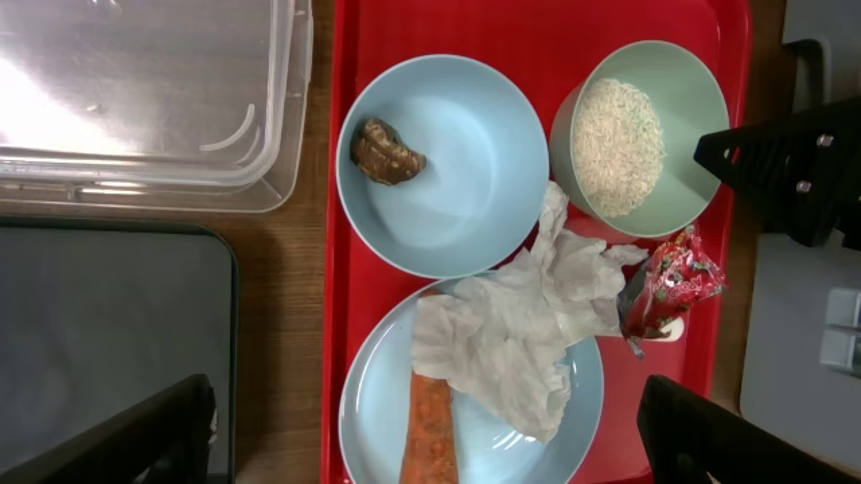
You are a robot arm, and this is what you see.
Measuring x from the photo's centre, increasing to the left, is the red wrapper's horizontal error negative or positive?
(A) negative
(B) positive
(A) negative

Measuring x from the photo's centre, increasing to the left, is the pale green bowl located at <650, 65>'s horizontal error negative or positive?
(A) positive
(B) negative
(B) negative

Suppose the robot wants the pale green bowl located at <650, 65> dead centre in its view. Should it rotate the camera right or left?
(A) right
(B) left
(A) right

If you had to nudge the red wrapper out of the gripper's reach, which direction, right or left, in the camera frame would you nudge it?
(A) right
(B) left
(A) right

